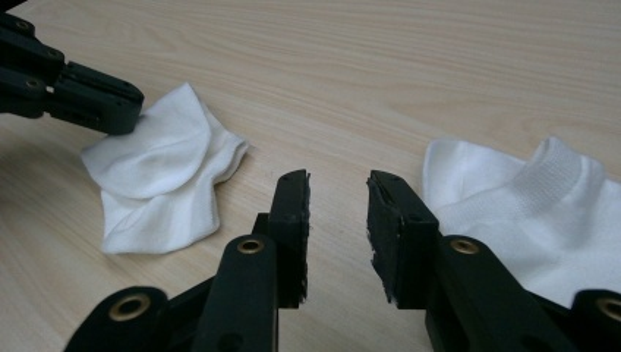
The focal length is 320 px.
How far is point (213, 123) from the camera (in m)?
0.20
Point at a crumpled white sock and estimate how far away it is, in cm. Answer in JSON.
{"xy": [161, 169], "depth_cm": 18.8}
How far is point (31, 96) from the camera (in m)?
0.15
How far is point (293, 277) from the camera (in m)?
0.08
